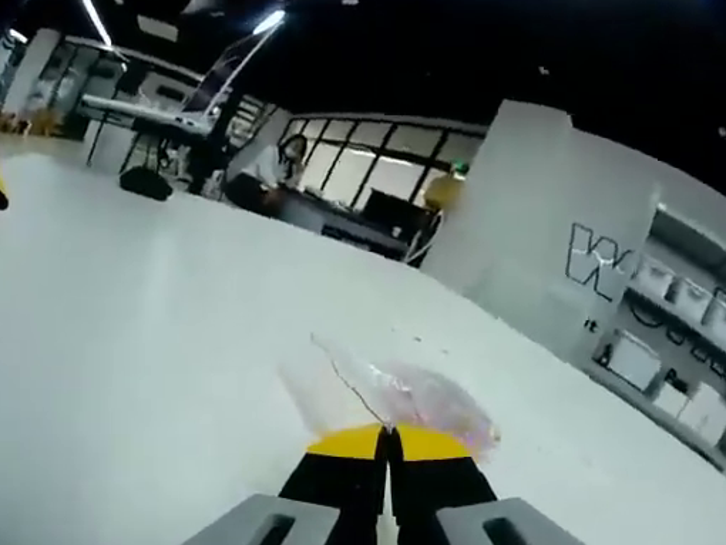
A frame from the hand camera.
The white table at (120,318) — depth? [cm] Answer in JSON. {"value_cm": 12.9}
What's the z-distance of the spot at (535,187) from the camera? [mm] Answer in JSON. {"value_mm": 2279}
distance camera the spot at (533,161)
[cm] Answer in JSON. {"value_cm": 230.4}
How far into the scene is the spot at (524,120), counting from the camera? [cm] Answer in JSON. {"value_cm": 236.4}
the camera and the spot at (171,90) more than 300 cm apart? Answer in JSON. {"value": true}
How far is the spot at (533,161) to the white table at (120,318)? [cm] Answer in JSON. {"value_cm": 293.6}
